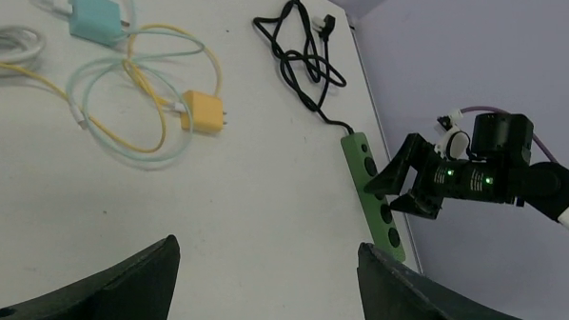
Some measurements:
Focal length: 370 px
Q: If a vertical line is drawn on the image halfway between the teal plug at (94, 21) and the yellow plug at (204, 106), is the teal plug at (94, 21) to its left or right?
A: left
Q: If every pixel's y were replaced by height minus y, which side would the teal plug at (94, 21) land on, right or left?
A: left
